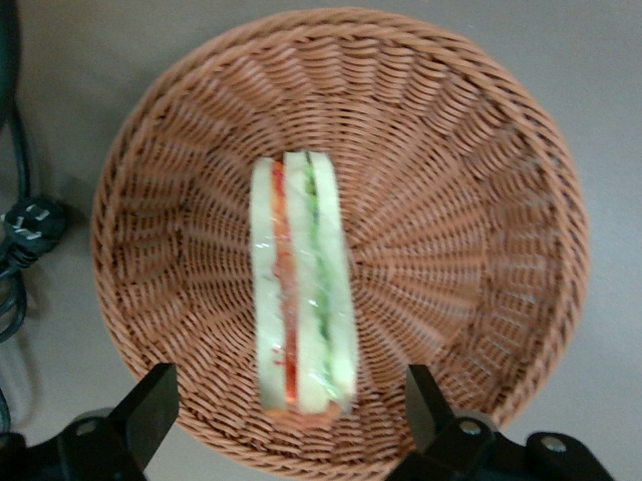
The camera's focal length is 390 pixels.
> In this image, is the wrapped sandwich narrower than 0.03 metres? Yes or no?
No.
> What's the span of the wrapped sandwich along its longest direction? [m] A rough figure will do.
Around 0.15 metres.
